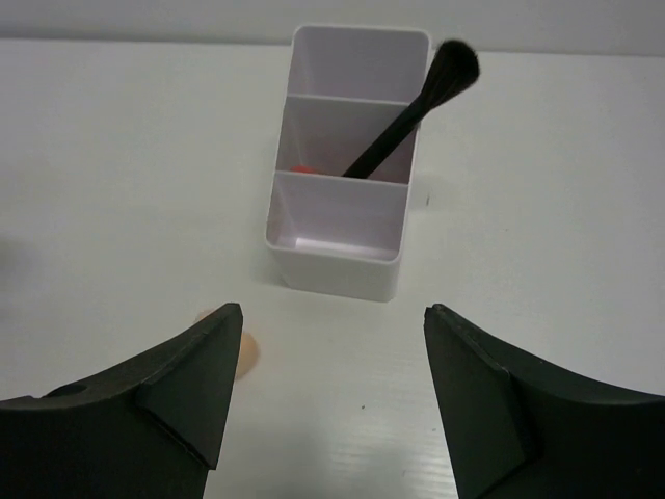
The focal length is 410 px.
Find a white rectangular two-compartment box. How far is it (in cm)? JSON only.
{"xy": [336, 228], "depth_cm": 32.7}
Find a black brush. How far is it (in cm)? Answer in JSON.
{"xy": [453, 72], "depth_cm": 23.5}
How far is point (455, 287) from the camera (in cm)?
32.8
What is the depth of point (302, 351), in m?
0.311
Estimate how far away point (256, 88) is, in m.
0.457
